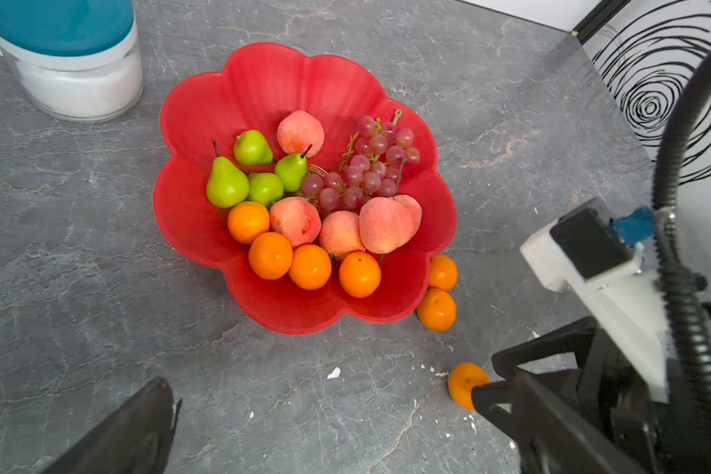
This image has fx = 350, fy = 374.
With sorted(objs, key=lambda o: -o.x), would the teal lid appear before or after a detection at the image's centre column?
Answer: After.
If this photo were mirrored horizontally, would the orange ball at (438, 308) appear to the left or right of the teal lid?
Answer: Left.
If the picture were mirrored top-to-bottom, would the teal lid then sit nearer the top edge than the orange ball?
Answer: No.
Printing this photo line by line beginning at the top, would the orange ball start printing earlier than the teal lid?
Answer: No.
